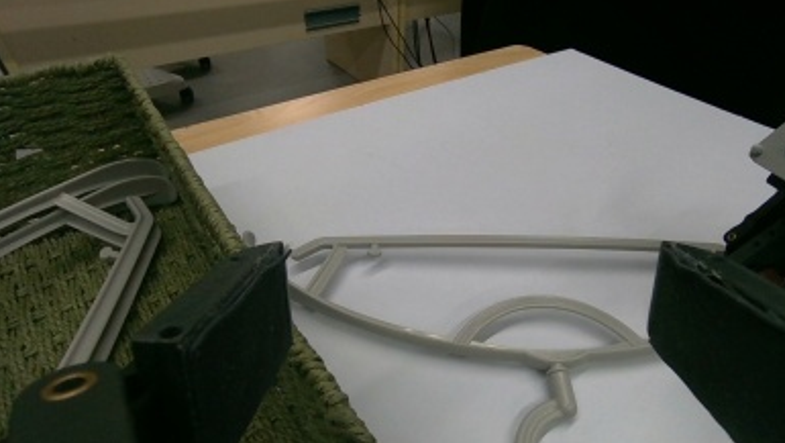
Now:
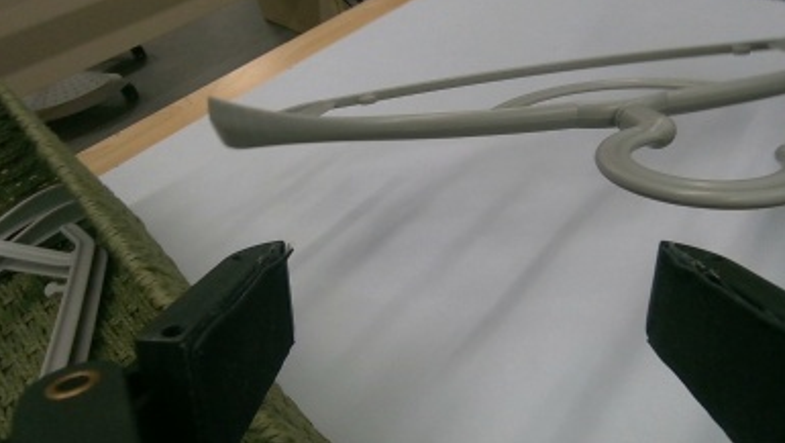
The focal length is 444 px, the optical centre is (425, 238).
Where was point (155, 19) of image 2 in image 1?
[233, 37]
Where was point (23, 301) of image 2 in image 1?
[69, 258]
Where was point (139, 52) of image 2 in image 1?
[205, 62]
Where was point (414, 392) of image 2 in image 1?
[437, 441]
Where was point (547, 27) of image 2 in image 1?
[606, 125]
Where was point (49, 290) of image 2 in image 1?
[104, 254]
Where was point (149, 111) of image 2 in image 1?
[200, 115]
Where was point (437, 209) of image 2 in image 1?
[483, 266]
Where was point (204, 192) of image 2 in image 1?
[262, 199]
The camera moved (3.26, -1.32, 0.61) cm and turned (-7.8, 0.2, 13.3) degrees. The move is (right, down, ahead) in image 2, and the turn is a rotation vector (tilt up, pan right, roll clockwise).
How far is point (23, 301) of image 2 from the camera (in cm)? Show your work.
Match in image 1: (69, 258)
Lens distortion: small
Without the rotation = (69, 258) rotated by (7.8, -0.2, -13.3) degrees = (77, 279)
Parallax in x = 77 − 23 = 54 px
Pixels from centre = 77 − 425 = -348 px
Depth = (focal length × move right − pixels from centre × move ahead) ÷ parallax = (444 × 3.26 − (-348) × 0.61) ÷ 54 = (1447.44 − (-212.28)) ÷ 54 = 1659.72 ÷ 54 = 30.7 cm
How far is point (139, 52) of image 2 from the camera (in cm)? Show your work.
Match in image 1: (205, 62)
Lens distortion: small
Without the rotation = (205, 62) rotated by (7.8, -0.2, -13.3) degrees = (146, 49)
Parallax in x = 146 − 139 = 7 px, too small to triangulate
Depth by eye ≈ 188.8 cm
